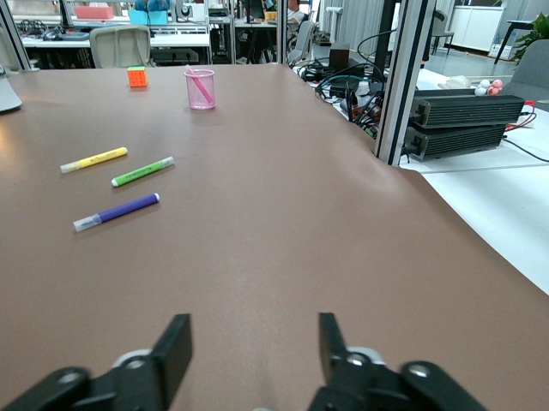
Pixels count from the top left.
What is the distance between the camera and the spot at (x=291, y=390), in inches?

11.6 inches.

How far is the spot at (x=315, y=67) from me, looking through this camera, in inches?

57.6 inches.

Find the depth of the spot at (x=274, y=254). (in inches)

17.7 inches.

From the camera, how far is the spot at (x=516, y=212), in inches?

22.2 inches.

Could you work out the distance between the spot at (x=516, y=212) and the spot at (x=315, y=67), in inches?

44.2 inches.

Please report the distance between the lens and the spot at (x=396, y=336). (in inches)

13.5 inches.

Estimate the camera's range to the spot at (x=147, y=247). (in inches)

17.9 inches.

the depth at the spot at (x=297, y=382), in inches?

11.8 inches.

